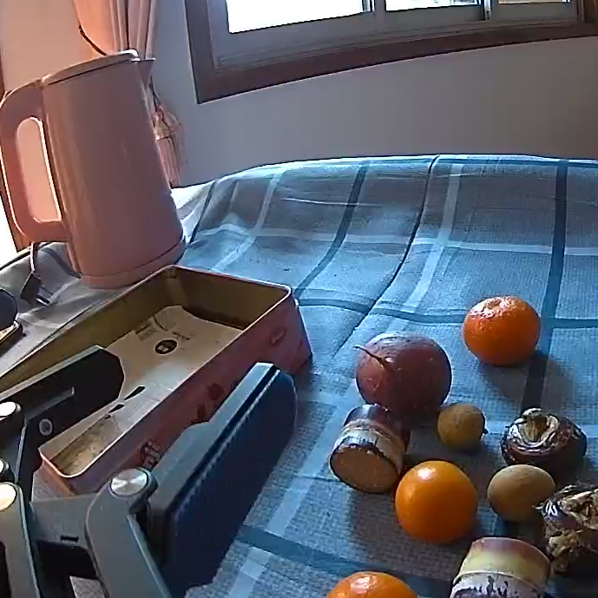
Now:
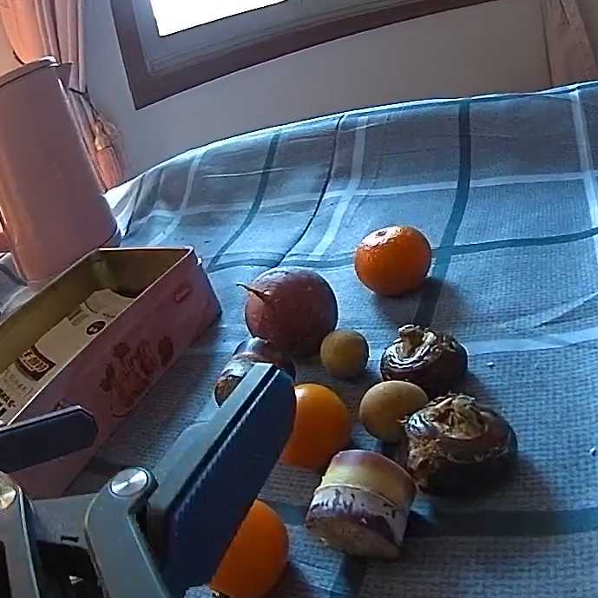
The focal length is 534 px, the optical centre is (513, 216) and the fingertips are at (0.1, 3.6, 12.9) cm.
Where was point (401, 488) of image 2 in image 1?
[543, 573]
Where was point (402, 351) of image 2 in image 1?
[526, 434]
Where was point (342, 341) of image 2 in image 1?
[464, 416]
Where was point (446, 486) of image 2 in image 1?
[578, 570]
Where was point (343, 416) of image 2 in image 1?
[471, 494]
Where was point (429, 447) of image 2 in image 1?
[570, 537]
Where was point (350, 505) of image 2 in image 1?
[504, 592]
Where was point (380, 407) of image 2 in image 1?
[513, 491]
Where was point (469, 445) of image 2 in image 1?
out of view
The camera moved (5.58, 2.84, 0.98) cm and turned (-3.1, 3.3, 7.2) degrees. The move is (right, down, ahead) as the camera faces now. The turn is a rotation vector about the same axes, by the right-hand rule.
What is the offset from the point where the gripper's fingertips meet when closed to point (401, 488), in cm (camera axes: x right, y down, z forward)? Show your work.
Match in image 1: (543, 573)
Lens distortion: too large to triangulate
Depth ≈ 16.3 cm
Right of the camera ≈ -3.8 cm
Down from the camera ≈ 9.3 cm
Offset = (right, down, depth) - fingertips = (-3.8, 9.3, 16.3) - (0.1, 3.6, 12.9) = (-3.9, 5.7, 3.4) cm
Between the fingers? no
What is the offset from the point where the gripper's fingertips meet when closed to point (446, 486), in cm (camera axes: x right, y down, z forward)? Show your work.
Match in image 1: (578, 570)
Lens distortion: too large to triangulate
Depth ≈ 17.2 cm
Right of the camera ≈ -2.4 cm
Down from the camera ≈ 9.6 cm
Offset = (right, down, depth) - fingertips = (-2.4, 9.6, 17.2) - (0.1, 3.6, 12.9) = (-2.5, 6.0, 4.3) cm
Between the fingers? no
